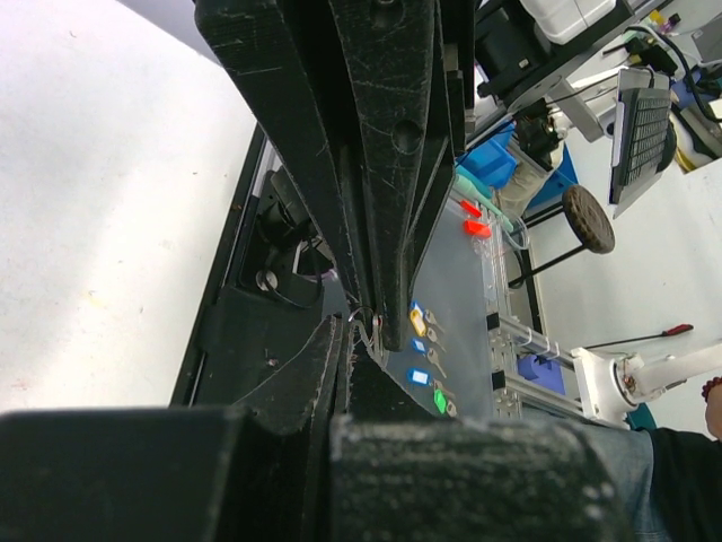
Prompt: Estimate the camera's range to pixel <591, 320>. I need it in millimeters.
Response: Close to 2248 millimeters.

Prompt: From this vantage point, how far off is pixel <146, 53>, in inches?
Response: It's roughly 23.7 inches from the lens.

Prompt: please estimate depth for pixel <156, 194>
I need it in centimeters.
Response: That's 52.9 centimeters.

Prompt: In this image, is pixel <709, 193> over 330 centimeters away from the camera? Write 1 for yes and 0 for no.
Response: 0

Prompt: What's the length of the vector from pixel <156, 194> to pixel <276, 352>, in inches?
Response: 9.4 inches

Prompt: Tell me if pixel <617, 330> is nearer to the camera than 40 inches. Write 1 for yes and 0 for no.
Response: 0

